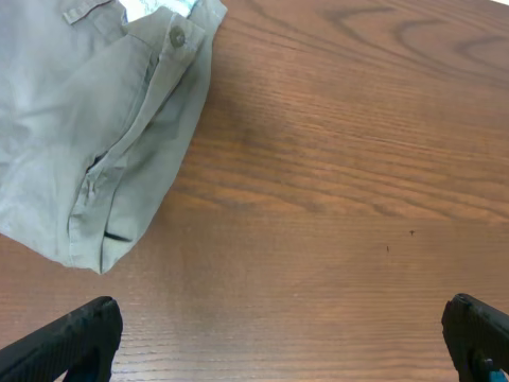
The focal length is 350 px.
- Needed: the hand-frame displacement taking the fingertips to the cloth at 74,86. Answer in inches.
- 6.7 in to the left, 1.0 in up, 8.6 in forward
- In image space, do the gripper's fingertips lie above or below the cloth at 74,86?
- below
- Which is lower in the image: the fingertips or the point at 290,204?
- the fingertips
